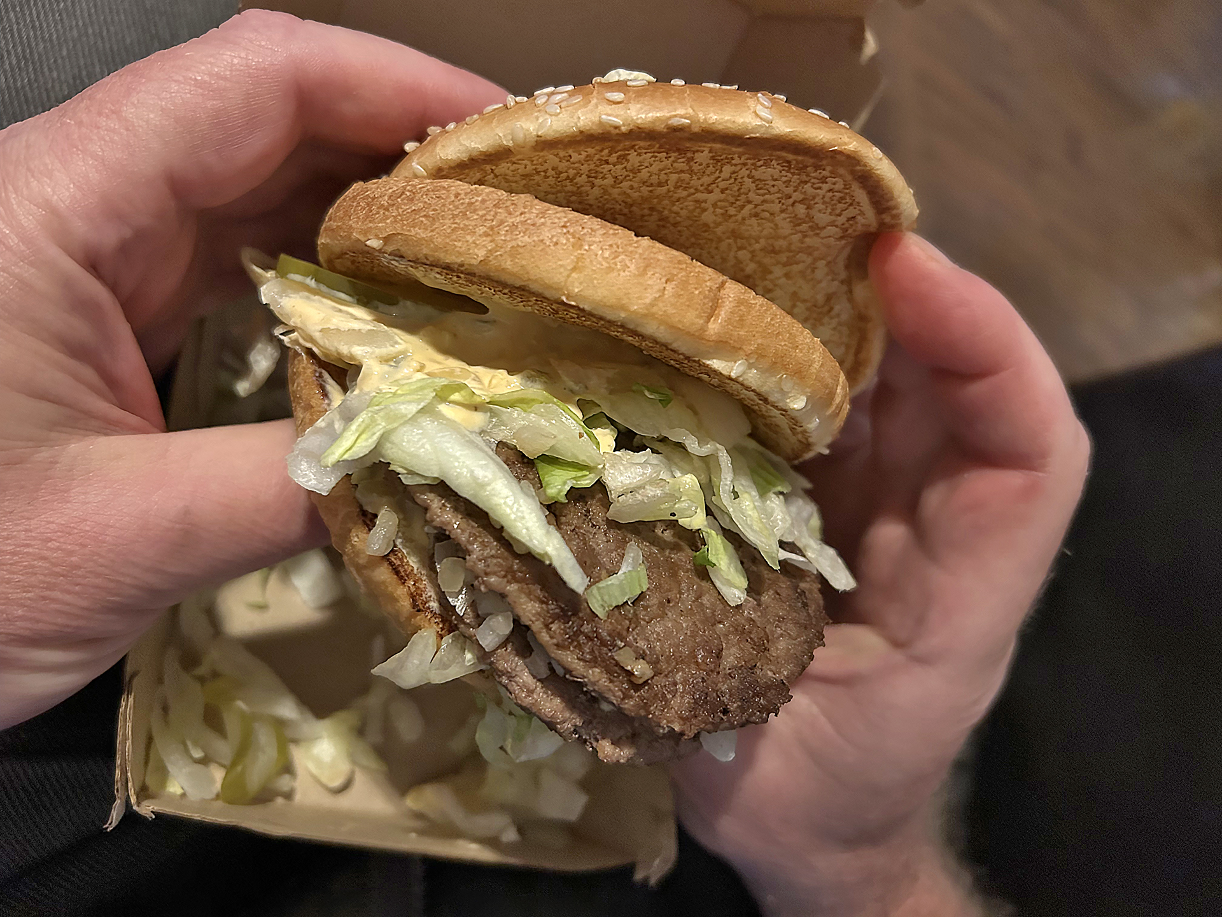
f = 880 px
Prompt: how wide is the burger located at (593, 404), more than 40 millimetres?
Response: yes

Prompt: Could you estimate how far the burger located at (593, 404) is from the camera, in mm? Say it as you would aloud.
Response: one hundred fifty-three millimetres

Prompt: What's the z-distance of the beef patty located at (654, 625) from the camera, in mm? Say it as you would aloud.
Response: one hundred forty-six millimetres

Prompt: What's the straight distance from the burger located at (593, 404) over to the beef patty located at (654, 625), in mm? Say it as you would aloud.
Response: thirty-nine millimetres

